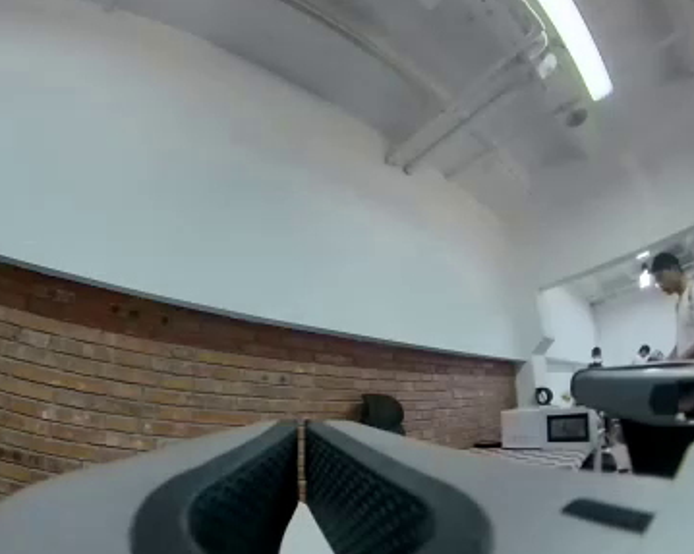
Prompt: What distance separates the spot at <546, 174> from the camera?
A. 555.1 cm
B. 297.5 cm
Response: B

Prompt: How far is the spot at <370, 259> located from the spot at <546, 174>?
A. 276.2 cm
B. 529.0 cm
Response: A

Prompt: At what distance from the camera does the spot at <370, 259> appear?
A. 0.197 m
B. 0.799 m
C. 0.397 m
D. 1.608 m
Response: D

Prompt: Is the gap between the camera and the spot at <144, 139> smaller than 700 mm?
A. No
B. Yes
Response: A

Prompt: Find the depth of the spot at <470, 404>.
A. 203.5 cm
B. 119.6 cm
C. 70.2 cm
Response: A

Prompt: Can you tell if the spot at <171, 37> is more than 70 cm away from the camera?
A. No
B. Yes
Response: B

